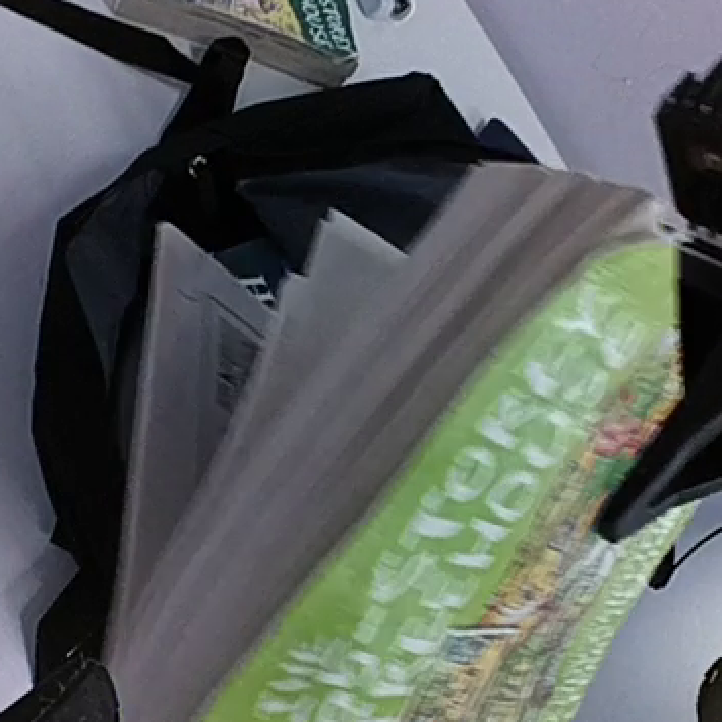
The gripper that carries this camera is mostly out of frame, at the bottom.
Measured from the camera, the bag at pixel (108, 261) is 31.9 centimetres away.
In the photo, the bag at pixel (108, 261) is found to the left of the gripper.
Measured along the approach axis, the fingertips are short of the green cover at pixel (474, 546) by 4.2 centimetres.
The lateral shift required before the jaws line up with the green cover at pixel (474, 546) is 1.1 centimetres to the right.
